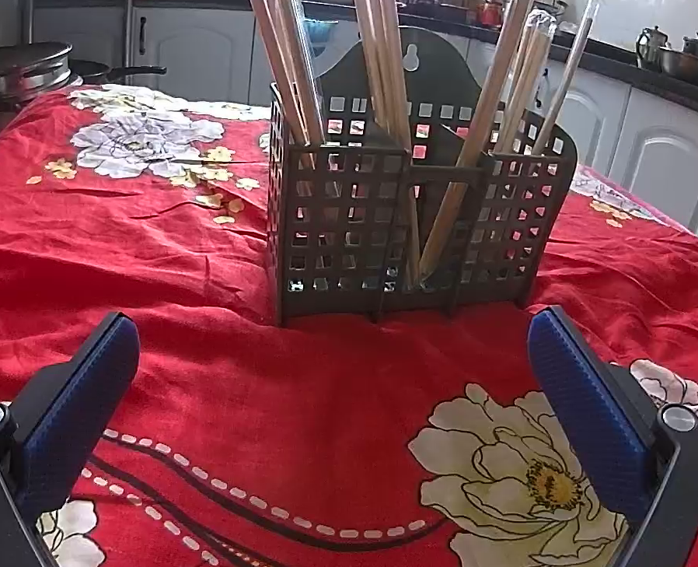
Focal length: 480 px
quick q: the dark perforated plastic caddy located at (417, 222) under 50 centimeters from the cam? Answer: Yes.
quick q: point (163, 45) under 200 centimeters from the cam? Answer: Yes.
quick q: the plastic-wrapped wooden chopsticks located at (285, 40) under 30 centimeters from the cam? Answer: Yes.
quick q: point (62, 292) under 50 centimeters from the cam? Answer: Yes.
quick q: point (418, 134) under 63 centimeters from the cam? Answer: Yes.
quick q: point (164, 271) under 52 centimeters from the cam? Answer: Yes.
